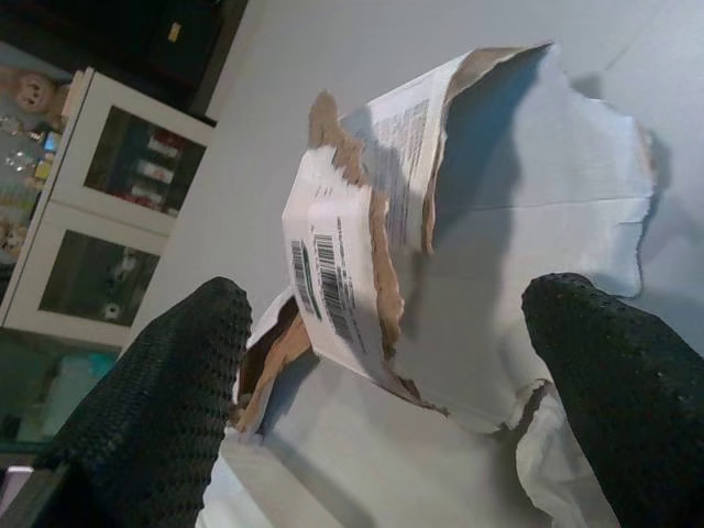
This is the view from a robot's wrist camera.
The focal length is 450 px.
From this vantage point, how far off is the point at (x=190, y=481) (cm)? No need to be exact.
The z-distance from the camera to the point at (x=190, y=481) is 7 cm.
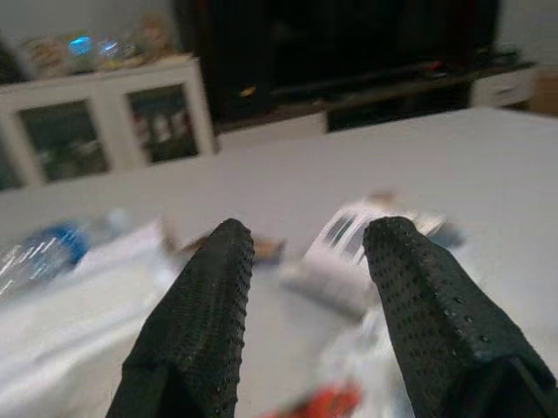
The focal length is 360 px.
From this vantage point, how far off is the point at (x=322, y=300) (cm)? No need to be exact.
The z-distance from the camera to the point at (x=322, y=300) is 27 cm.
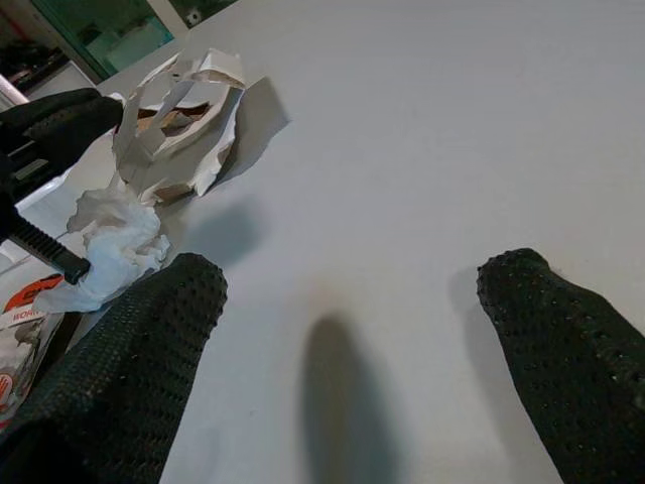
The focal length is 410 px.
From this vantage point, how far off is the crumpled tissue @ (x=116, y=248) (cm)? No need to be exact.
The z-distance from the camera to the crumpled tissue @ (x=116, y=248) is 20 cm.
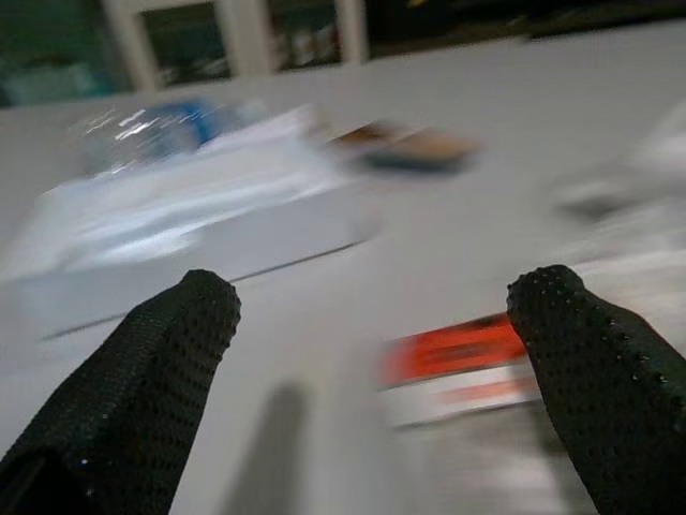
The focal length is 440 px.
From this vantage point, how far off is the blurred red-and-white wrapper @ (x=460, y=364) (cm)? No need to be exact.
The z-distance from the camera to the blurred red-and-white wrapper @ (x=460, y=364) is 14 cm.
